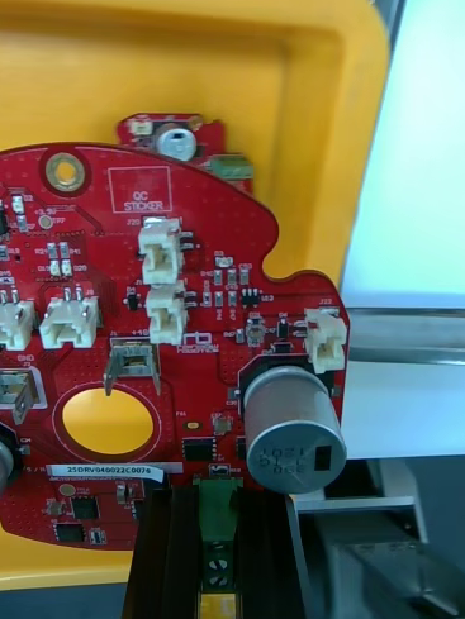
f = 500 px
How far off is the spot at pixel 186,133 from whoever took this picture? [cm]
21.1 centimeters
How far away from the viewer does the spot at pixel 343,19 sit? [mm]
160 millimeters
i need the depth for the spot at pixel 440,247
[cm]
28.6 centimeters
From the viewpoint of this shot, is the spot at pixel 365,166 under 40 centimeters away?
Yes
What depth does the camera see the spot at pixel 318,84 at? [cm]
19.1 centimeters
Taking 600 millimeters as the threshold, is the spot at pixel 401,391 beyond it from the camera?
No
